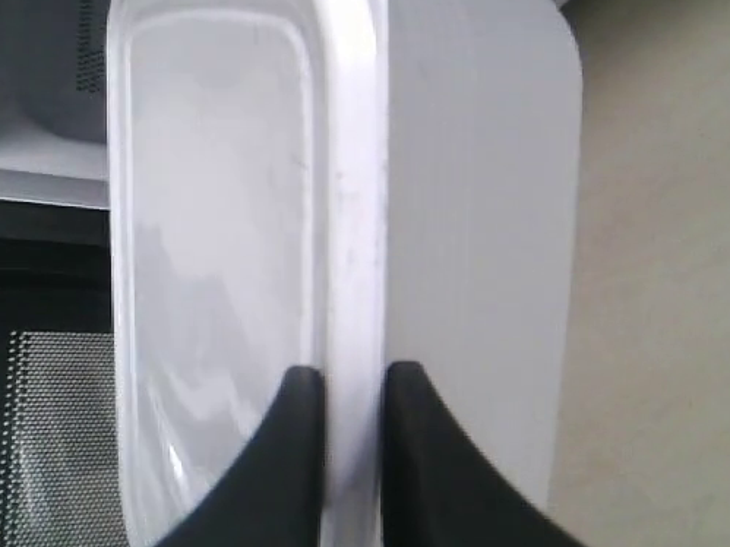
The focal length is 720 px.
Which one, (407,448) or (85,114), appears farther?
(85,114)

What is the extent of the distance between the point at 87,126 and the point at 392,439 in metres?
0.34

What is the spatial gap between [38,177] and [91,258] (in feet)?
0.15

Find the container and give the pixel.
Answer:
(326, 196)

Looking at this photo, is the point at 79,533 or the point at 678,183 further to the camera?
the point at 79,533

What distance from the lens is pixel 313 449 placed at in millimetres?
90

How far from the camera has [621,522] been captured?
0.26 metres

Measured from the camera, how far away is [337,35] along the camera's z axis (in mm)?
107

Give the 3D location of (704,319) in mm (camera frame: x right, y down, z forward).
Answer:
(109, 15, 237)

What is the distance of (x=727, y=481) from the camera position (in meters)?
0.23

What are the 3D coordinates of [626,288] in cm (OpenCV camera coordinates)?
(9.5, 0.5, 26.6)

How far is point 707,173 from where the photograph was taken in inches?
9.42

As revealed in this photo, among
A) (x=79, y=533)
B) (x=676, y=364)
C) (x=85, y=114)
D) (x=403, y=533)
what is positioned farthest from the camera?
(x=85, y=114)

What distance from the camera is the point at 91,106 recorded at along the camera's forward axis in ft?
1.29

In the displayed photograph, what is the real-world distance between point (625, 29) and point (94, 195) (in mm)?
259

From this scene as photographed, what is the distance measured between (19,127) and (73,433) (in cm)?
15.2

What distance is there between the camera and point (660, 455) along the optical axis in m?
0.25

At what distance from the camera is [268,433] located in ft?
0.31
